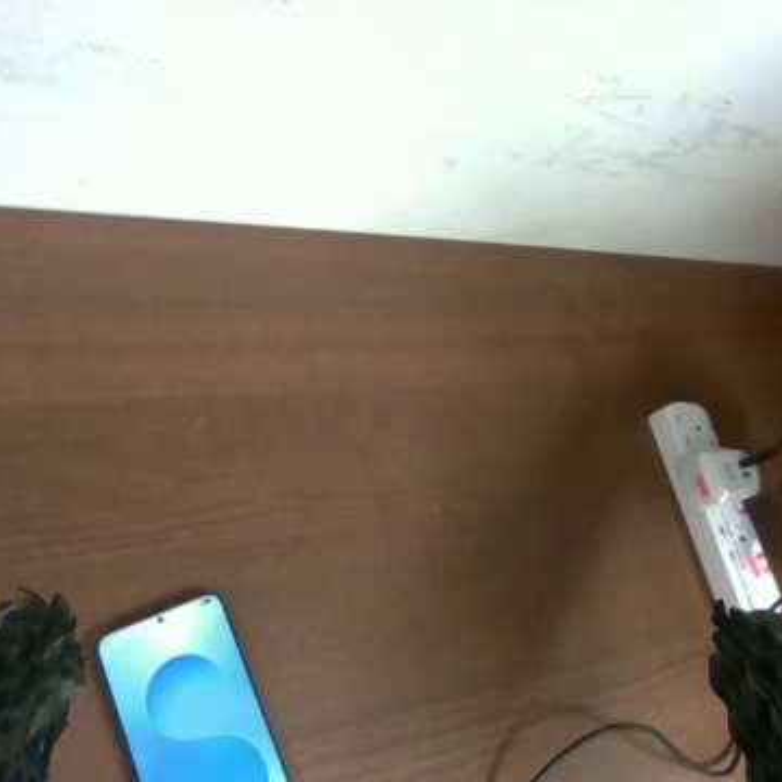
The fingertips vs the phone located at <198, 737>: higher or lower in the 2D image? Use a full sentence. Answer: The fingertips are higher in the 2D image.
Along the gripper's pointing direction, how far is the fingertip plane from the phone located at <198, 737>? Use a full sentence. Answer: The axial distance from the jaws to the phone located at <198, 737> is 19.6 cm.
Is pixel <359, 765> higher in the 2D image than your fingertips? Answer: No.
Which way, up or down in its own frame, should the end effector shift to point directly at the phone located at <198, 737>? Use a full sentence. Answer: For pointing at the phone located at <198, 737>, the required vertical shift in the gripper frame is down.
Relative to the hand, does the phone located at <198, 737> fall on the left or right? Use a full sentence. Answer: Relative to the gripper, the phone located at <198, 737> is on the left.
